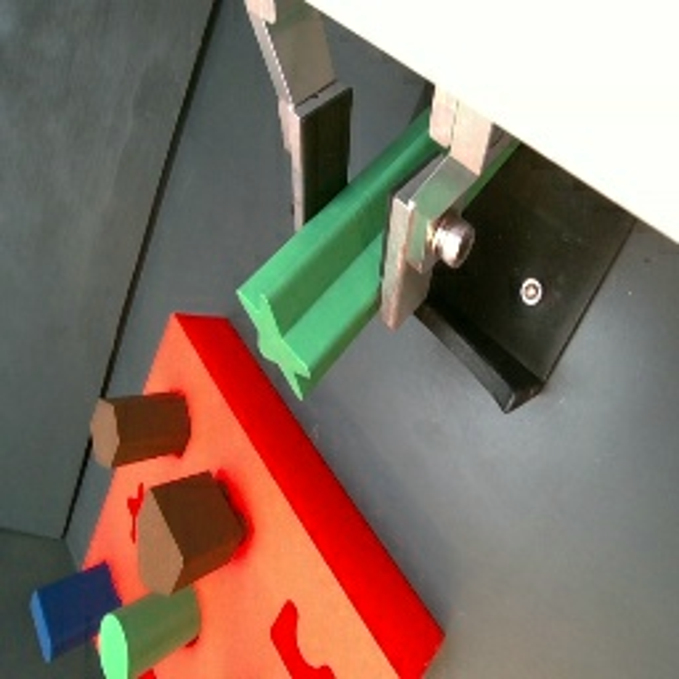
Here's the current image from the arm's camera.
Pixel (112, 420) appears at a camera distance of 0.243 meters.
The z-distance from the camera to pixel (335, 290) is 0.143 meters.
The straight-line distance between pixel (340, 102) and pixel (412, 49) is 0.071 meters.
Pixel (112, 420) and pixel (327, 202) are 0.172 meters apart.
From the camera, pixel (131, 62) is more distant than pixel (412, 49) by 0.263 meters.
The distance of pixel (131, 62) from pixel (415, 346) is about 0.294 meters.
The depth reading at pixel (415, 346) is 0.244 meters.
